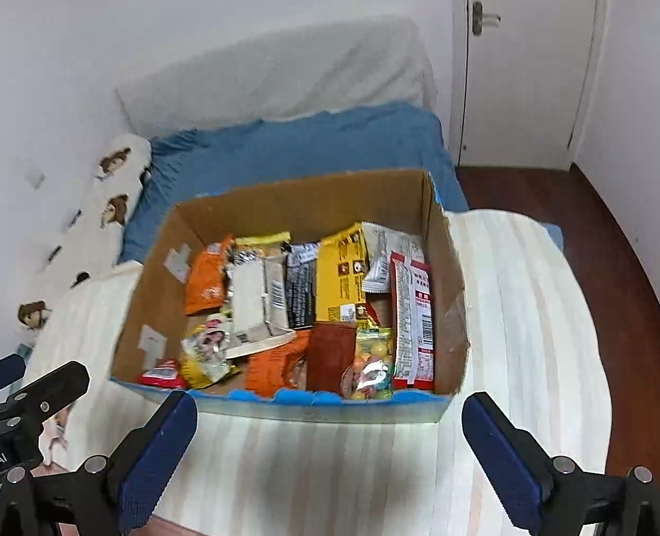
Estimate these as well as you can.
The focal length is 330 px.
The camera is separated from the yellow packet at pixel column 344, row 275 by 36.0 cm.
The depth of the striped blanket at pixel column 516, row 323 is 32.2 cm.
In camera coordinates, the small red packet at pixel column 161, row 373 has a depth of 31.9 cm.
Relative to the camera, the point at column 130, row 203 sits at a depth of 114.8 cm.
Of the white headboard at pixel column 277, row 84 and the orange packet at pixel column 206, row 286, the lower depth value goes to the orange packet.
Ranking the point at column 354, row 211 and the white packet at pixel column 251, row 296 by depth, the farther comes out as the point at column 354, row 211.
